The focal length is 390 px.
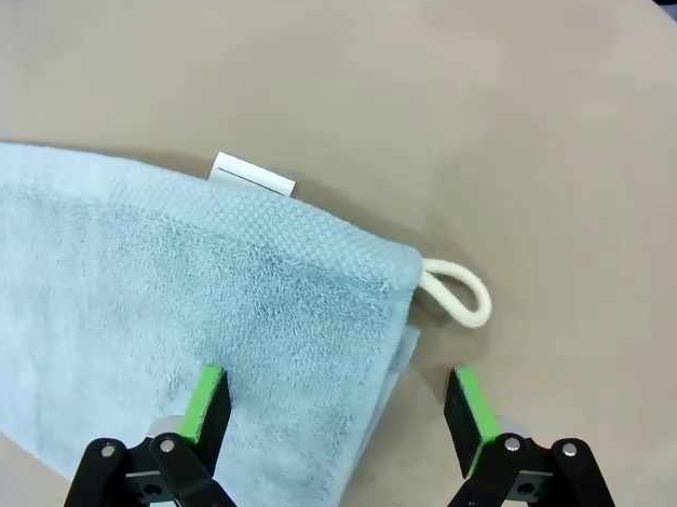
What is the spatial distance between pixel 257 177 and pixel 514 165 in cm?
9.0

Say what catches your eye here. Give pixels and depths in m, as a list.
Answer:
- white label tag [255, 176]: 0.134 m

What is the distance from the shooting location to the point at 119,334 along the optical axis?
151 mm

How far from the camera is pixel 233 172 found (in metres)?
0.134

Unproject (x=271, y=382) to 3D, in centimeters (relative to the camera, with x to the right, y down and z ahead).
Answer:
(-2.7, 5.1, 14.9)

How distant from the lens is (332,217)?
0.436 ft

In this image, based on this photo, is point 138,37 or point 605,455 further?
point 605,455

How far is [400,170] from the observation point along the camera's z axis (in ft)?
0.424

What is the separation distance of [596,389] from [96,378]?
23.3 cm

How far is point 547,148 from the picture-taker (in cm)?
12.3

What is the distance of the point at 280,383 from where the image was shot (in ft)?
0.486

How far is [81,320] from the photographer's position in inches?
5.99

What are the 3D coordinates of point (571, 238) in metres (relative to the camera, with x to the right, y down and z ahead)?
(0.087, -0.006, 0.128)

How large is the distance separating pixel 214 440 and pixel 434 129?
12.6cm

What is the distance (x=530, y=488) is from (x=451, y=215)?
9.2cm

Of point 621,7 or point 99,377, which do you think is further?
point 99,377

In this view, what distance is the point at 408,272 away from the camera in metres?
0.131
